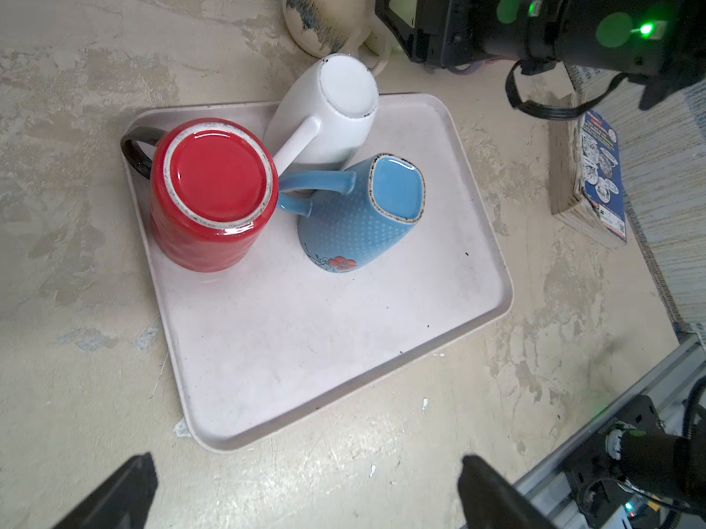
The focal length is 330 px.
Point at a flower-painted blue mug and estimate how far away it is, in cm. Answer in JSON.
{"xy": [365, 215], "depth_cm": 24.3}
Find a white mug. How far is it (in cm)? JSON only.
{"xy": [334, 111], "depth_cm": 23.7}
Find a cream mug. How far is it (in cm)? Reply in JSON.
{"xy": [323, 8], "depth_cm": 33.4}
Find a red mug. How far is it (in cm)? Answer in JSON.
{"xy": [215, 189], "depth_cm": 20.2}
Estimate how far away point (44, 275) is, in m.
0.237
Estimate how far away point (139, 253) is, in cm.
26.1
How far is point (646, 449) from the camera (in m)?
0.374
